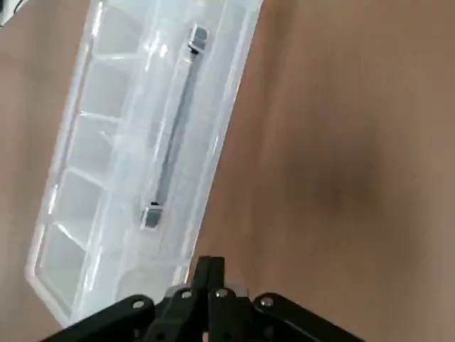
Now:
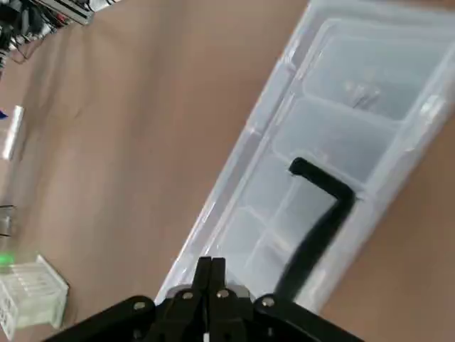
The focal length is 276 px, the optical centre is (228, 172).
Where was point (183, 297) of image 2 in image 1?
on the gripper
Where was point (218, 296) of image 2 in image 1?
on the gripper
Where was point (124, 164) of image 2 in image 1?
[27, 164]
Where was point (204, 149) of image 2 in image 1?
hidden
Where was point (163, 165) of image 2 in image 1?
hidden
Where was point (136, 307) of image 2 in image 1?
on the gripper
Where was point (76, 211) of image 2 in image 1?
out of view
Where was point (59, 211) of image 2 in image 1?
out of view
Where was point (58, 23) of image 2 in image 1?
out of view
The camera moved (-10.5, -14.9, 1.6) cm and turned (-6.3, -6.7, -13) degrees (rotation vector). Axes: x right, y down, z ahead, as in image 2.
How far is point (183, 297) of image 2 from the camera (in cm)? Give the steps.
Same point in image 1: it moves with the camera, so can't triangulate
Depth by eye ≈ 10.6 cm
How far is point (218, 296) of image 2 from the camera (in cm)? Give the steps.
Same point in image 1: it moves with the camera, so can't triangulate
Depth by eye ≈ 10.7 cm
